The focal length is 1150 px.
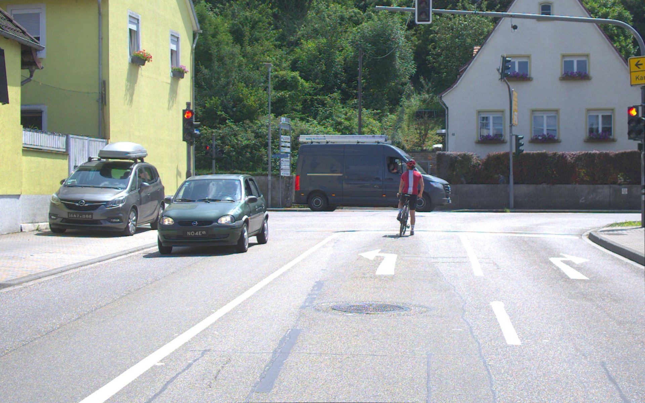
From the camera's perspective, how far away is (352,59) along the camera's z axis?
253 ft

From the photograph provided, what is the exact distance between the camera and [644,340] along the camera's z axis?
10.7 meters

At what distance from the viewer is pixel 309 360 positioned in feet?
30.7

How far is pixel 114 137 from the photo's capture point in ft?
102

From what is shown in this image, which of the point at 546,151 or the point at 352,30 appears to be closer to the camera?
the point at 546,151

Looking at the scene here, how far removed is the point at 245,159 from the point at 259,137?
4.19ft

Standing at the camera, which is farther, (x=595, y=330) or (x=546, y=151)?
(x=546, y=151)

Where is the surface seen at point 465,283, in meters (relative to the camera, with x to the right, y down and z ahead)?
(1.94, 1.15, 15.43)

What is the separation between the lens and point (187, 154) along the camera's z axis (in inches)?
1454

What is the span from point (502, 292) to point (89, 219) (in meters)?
12.6

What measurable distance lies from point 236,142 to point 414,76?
949 inches

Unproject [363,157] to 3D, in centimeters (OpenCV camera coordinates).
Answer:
(166, -151, 4364)

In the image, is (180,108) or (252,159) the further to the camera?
(252,159)

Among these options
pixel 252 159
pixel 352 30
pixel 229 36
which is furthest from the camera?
pixel 352 30

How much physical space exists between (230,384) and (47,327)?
342cm

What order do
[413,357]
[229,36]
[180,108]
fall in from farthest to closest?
[229,36]
[180,108]
[413,357]

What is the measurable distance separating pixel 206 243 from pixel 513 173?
31540mm

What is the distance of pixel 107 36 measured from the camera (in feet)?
101

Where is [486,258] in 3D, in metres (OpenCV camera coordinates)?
(2.82, 1.03, 19.53)

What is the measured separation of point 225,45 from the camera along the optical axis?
211ft

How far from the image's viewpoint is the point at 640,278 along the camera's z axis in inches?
655

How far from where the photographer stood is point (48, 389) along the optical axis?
8.00 m

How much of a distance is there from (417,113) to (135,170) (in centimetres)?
5224
